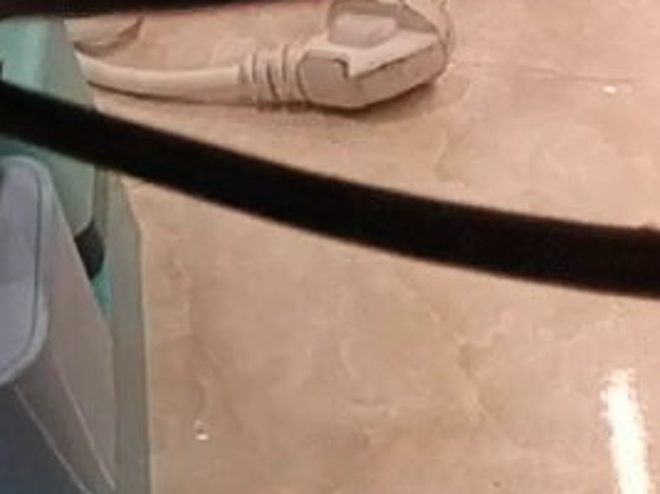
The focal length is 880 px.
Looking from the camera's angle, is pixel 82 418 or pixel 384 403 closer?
pixel 82 418

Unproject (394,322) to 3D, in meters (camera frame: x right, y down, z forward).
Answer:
(0.014, 0.016, 0.191)

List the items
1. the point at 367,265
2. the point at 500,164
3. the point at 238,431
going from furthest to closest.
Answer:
1. the point at 500,164
2. the point at 367,265
3. the point at 238,431

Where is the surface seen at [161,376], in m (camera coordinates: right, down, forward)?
(-0.036, 0.028, 0.184)

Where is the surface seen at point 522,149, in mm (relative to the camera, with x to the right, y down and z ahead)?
(51, -26, 225)

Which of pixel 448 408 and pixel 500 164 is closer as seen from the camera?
pixel 448 408

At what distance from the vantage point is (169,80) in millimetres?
245

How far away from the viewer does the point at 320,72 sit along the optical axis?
0.755 ft

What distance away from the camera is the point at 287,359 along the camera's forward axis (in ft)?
0.609

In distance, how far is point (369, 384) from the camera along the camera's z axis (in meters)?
0.180

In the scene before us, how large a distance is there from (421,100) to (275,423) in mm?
107

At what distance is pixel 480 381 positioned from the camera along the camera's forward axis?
180mm

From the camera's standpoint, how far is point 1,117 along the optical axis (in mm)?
70

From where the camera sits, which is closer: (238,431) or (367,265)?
(238,431)

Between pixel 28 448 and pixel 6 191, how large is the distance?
0.126ft

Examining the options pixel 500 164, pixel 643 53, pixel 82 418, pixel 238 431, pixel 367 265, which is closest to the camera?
pixel 82 418

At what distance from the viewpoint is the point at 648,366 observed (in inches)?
7.06

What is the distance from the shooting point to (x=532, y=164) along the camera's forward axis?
221mm

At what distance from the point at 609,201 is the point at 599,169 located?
1.1cm

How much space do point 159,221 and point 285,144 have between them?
0.040 m

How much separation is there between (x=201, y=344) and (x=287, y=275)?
0.027 meters

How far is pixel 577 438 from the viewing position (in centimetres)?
16.9

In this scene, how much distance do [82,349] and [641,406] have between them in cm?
11.4
